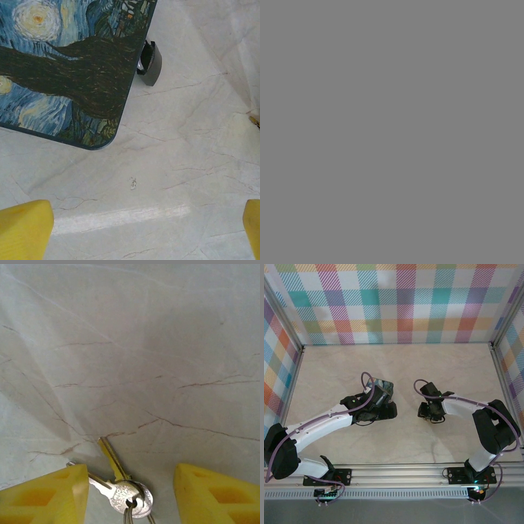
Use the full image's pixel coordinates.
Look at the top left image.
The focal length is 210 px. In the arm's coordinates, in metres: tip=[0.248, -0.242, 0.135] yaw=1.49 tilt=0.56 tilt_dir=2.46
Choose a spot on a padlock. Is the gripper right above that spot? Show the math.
Padlock: pixel (150, 56)
Spot straight below the gripper: (105, 168)
Offset right in the picture ≈ 0.034 m
Offset up in the picture ≈ 0.099 m
Picture right, in the arm's axes = (cos(yaw), sin(yaw)) = (cos(1.49), sin(1.49)) = (0.081, 0.997)
Picture up, in the arm's axes = (-sin(yaw), cos(yaw)) = (-0.997, 0.081)
Move = offset right × picture right + offset up × picture up = 0.034 × (0.081, 0.997) + 0.099 × (-0.997, 0.081) = (-0.096, 0.042) m
Goal = tip + move = (0.248, -0.242) + (-0.096, 0.042) = (0.152, -0.200) m
Distance to move = √((-0.096)² + 0.042²) = 0.105 m
Lined up (within 0.02 m)? 0.105 ≥ 0.02, so no
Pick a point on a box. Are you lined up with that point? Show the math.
Box: pixel (58, 70)
Spot straight below the gripper: (105, 168)
Offset right in the picture ≈ -0.038 m
Offset up in the picture ≈ 0.069 m
Picture right, in the arm's axes = (cos(yaw), sin(yaw)) = (cos(1.49), sin(1.49)) = (0.081, 0.997)
Picture up, in the arm's axes = (-sin(yaw), cos(yaw)) = (-0.997, 0.081)
Move = offset right × picture right + offset up × picture up = -0.038 × (0.081, 0.997) + 0.069 × (-0.997, 0.081) = (-0.072, -0.032) m
Goal = tip + move = (0.248, -0.242) + (-0.072, -0.032) = (0.176, -0.274) m
Distance to move = √((-0.072)² + (-0.032)²) = 0.079 m
Lined up (within 0.02 m)? 0.079 ≥ 0.02, so no
